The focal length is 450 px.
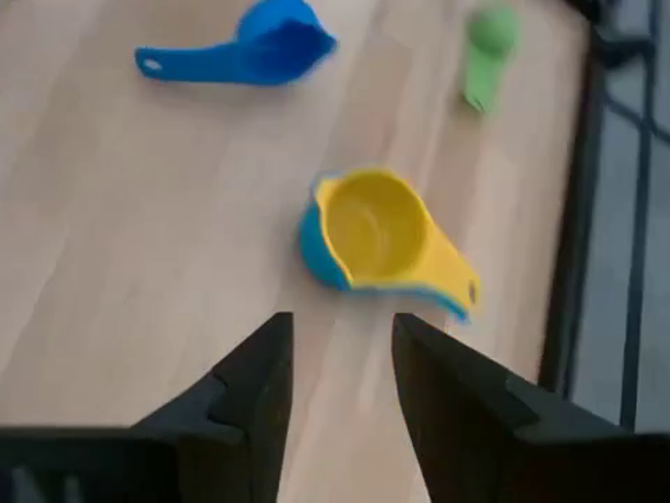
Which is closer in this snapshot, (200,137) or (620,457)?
(620,457)

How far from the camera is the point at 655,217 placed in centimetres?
189.6

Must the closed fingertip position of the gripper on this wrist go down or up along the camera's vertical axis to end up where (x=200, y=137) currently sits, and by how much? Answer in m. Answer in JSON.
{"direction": "up", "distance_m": 0.099}

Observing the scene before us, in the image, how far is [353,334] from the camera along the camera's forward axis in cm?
33.2

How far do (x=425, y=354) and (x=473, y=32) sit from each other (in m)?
0.43

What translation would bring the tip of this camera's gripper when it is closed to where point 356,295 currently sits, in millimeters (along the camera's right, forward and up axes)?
(14, 229, -14)

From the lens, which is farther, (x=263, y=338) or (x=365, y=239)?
(x=365, y=239)

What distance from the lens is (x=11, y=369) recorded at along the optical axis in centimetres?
24.1

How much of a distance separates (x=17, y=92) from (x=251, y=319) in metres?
0.21

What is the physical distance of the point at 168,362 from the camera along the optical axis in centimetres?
27.7

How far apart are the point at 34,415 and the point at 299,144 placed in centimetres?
24.8

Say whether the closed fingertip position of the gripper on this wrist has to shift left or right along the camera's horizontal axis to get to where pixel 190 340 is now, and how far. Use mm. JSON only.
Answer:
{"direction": "left", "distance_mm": 95}

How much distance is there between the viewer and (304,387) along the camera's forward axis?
310 mm

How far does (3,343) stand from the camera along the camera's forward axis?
24.2 cm

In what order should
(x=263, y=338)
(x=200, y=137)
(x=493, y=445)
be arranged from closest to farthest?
(x=493, y=445) → (x=263, y=338) → (x=200, y=137)

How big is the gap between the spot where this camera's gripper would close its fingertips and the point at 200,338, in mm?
203

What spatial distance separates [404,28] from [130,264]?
0.31m

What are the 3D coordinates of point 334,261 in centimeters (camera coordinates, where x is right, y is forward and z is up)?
(-0.1, 28.5, -0.7)

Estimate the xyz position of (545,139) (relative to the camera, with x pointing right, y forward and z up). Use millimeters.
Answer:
(202, 451, 109)

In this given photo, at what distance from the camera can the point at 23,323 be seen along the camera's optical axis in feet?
0.81

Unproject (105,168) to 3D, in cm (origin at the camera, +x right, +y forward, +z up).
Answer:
(-15.0, 28.2, 5.4)

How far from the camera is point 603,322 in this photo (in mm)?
1672

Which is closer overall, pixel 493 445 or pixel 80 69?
pixel 493 445

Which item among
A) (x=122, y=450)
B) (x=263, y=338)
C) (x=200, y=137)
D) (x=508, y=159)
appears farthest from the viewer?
(x=508, y=159)

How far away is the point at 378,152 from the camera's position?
14.58 inches

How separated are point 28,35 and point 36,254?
0.479ft

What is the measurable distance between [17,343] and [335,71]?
11.71 inches
